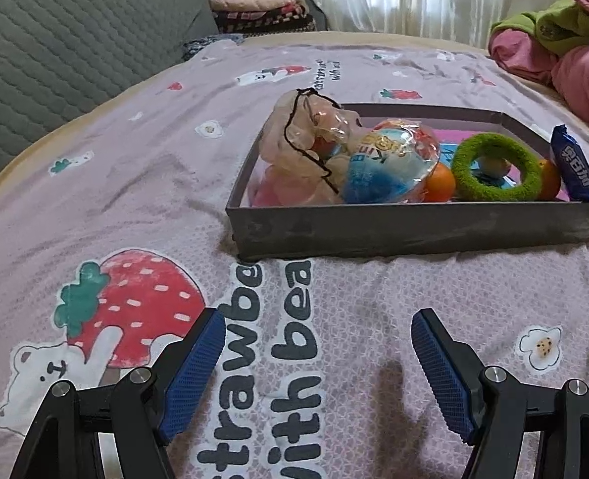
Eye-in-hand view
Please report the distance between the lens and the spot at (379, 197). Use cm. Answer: 16.3cm
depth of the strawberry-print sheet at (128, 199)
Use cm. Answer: 26.0cm
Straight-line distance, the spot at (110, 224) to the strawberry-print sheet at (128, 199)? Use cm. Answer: 3.9cm
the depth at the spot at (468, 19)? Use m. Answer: 1.945m
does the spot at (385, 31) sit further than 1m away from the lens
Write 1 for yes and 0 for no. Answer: 1
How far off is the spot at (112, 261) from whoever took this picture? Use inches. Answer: 7.5in
